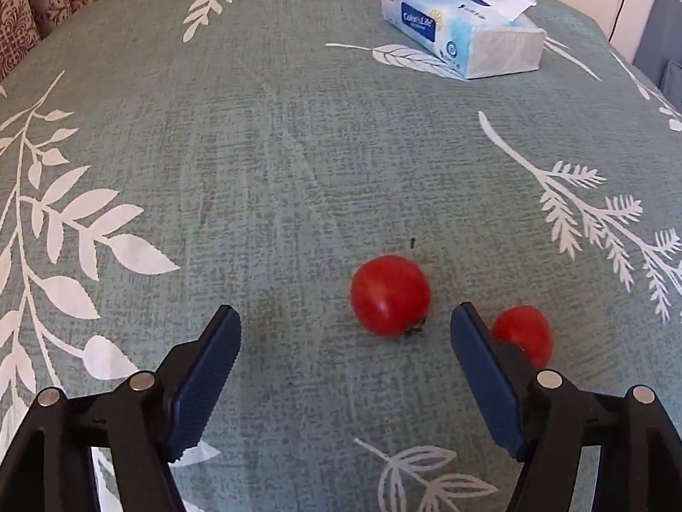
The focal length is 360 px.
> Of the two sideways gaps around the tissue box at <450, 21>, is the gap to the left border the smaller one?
no
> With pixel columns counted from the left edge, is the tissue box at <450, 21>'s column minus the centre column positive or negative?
positive
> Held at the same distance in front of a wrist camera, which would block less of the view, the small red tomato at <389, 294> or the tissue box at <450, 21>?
the small red tomato
